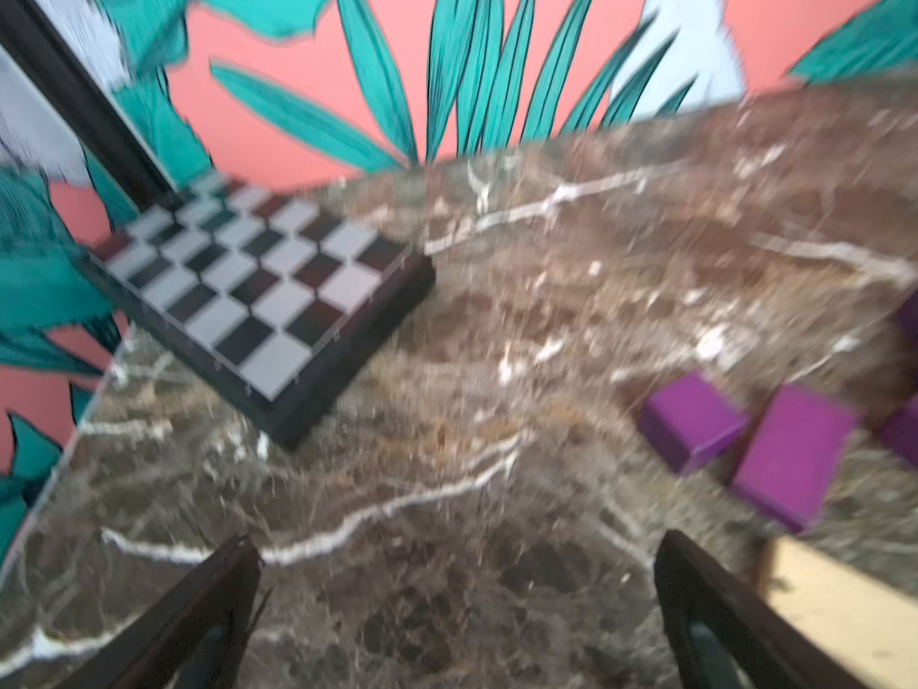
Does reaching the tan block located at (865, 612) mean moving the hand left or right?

Right.

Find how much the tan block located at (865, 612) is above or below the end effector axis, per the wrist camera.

Down 2.3 in.

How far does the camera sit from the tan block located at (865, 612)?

Approximately 5.5 in.

